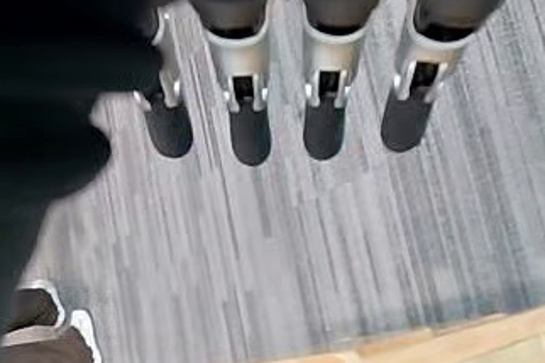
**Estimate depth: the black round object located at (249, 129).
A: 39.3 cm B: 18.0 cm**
B

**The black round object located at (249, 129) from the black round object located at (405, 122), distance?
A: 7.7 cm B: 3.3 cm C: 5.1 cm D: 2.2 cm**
C

